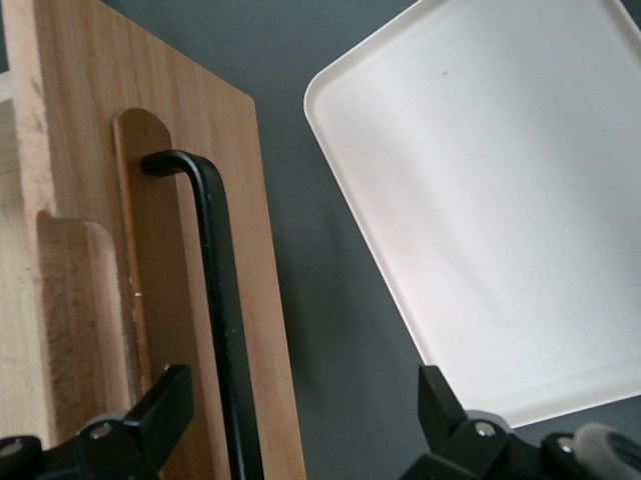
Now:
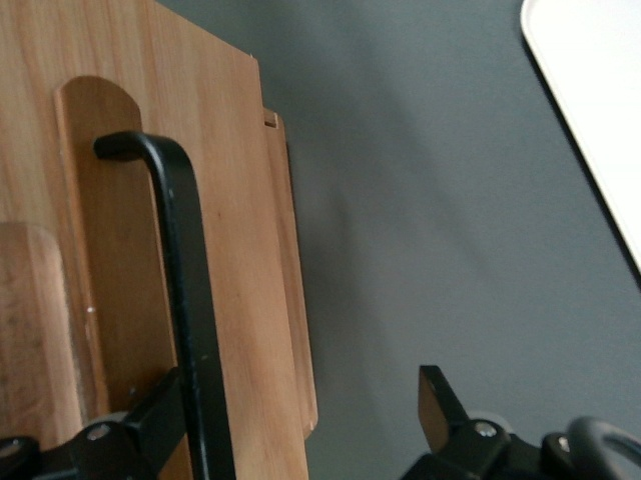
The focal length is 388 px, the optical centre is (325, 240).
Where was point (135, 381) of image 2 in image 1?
moved
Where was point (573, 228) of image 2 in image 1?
[351, 263]
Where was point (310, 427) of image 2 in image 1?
hidden
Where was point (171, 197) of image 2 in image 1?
moved
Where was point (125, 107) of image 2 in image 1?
moved
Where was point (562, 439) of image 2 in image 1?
on the gripper
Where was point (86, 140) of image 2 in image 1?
moved
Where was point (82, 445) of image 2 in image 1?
on the gripper
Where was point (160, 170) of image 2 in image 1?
moved
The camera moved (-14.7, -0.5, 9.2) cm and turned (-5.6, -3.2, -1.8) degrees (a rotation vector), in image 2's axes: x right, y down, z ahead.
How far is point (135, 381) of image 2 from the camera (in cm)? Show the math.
Match in image 1: it moved, so can't triangulate
Depth by eye ≈ 13.4 cm
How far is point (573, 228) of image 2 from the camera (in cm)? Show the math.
Match in image 1: (351, 263)
Lens distortion: small
With the camera's turn undone = (351, 263) rotated by (5.6, 3.2, 1.8) degrees = (373, 226)
Disparity in x = 373 - 573 = -200 px
Pixels from centre = 373 - 325 = 48 px
Depth = (focal length × move right - pixels from centre × move ahead) / disparity = (388 × (-14.7) - 48 × 9.2) / (-200) = (-5703.6 - 441.6) / (-200) = -6145.2 / (-200) = 30.7 cm
